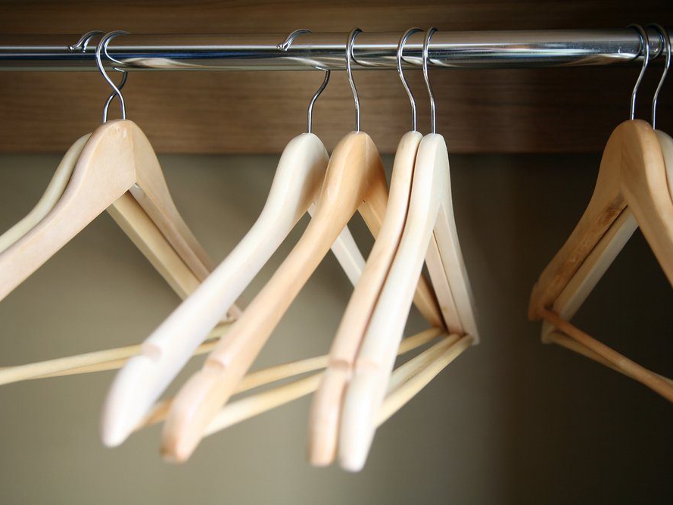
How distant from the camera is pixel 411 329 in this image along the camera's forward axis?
75 cm

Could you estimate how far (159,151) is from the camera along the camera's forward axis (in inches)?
28.7

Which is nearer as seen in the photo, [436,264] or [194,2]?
[436,264]

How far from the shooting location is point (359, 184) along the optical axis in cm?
45

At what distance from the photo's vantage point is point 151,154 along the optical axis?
52 cm

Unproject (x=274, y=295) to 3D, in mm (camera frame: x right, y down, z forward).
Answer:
(-37, 26, 341)

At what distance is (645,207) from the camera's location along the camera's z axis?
1.33ft

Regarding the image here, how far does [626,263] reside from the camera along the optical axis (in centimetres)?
70

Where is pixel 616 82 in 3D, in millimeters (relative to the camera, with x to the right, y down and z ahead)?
(315, -192, 644)

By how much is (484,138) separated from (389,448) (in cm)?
42

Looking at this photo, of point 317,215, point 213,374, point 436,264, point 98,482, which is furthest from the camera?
point 98,482

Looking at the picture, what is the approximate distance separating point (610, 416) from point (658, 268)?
198 millimetres

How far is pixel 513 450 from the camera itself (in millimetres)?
754

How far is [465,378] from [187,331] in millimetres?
513

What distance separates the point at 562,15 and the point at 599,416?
1.61ft

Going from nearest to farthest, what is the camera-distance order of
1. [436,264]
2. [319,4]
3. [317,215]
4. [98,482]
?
[317,215] → [436,264] → [319,4] → [98,482]

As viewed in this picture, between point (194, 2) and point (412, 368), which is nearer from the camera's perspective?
point (412, 368)

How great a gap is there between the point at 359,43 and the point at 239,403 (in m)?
0.32

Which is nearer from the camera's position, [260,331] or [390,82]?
[260,331]

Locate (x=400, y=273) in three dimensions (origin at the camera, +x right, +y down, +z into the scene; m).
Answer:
(0.04, 0.01, 0.34)

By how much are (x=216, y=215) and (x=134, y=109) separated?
0.55ft

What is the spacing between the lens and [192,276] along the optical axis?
646mm

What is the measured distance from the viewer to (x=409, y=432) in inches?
30.3
